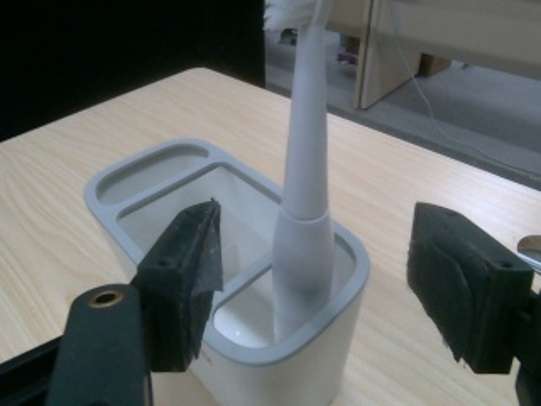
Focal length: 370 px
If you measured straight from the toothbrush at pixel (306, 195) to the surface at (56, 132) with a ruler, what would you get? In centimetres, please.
I get 45.5 cm.
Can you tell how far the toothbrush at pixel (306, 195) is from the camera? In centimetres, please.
I'd say 11.5 cm.
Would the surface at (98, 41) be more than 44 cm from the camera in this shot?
Yes.
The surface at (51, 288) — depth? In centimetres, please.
28.7 cm from the camera.
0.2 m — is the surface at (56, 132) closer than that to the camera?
No.
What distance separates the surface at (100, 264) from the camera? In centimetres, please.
Roughly 30.2 cm from the viewpoint.
